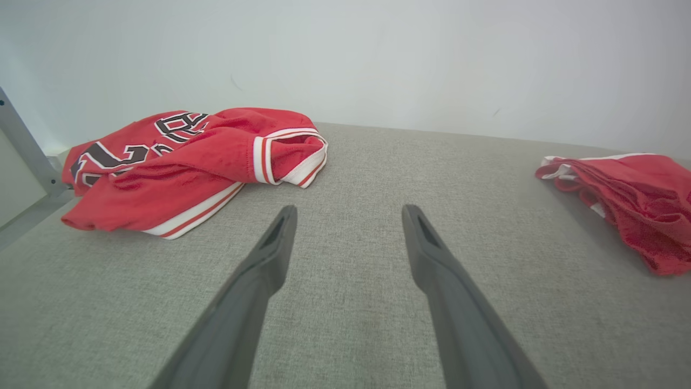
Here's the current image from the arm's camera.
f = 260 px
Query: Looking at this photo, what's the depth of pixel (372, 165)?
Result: 12.4 in
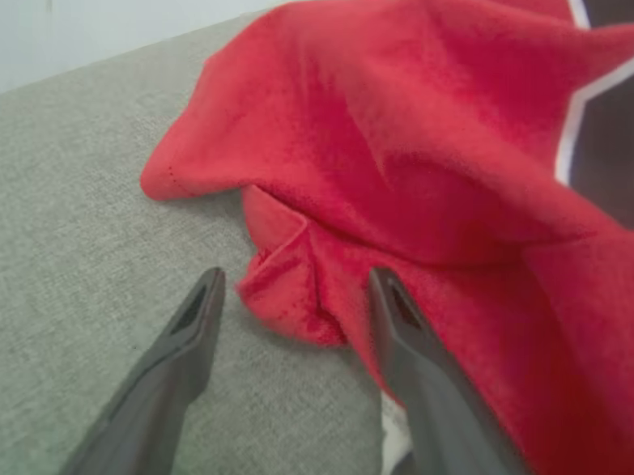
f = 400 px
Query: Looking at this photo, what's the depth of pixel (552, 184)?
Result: 3.4 in
